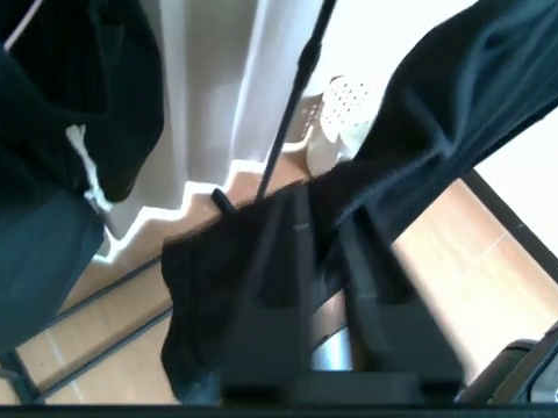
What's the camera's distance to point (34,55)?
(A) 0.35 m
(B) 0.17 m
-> A
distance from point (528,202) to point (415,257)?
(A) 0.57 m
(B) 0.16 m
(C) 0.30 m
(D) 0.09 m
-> A
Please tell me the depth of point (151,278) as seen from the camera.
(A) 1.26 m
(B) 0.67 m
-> A
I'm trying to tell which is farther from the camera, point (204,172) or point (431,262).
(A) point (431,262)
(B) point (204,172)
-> A
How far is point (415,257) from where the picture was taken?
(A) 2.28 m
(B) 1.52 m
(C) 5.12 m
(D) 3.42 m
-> B
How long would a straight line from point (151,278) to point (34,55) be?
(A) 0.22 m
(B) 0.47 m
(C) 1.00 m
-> C
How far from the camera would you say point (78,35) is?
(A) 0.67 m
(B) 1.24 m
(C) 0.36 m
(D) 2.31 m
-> C
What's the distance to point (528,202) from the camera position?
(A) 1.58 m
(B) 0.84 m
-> A
